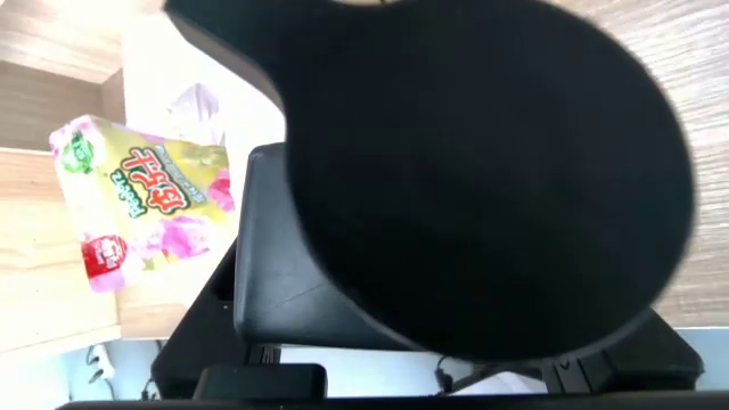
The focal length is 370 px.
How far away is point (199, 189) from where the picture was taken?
0.373 metres

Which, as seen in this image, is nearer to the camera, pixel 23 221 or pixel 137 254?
pixel 137 254

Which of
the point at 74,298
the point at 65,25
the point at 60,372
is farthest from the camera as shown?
the point at 60,372

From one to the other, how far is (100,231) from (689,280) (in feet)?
1.474

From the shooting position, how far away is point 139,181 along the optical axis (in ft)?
1.126

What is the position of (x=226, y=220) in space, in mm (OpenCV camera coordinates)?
(-133, 16, 366)

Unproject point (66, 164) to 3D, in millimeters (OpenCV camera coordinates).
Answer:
(-272, -37, 343)

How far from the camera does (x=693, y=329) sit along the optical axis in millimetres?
241

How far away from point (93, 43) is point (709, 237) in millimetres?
702

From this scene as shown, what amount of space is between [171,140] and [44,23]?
26.5 cm

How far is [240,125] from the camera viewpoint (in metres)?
0.325

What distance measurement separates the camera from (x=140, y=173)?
0.347 metres

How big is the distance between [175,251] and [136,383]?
1.794 m

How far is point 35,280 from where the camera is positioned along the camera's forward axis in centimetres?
57.7

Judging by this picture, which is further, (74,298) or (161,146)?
(74,298)

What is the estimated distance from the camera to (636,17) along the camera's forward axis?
25.1 centimetres

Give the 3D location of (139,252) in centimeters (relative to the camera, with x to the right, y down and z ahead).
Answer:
(-19.5, 4.2, 32.6)

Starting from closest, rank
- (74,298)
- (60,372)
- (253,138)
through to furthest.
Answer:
(253,138)
(74,298)
(60,372)

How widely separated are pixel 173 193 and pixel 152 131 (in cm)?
10.8

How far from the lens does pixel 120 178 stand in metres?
0.340

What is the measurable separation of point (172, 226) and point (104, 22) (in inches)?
13.23

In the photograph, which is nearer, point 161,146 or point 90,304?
point 161,146

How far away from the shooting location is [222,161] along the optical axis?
41.2cm
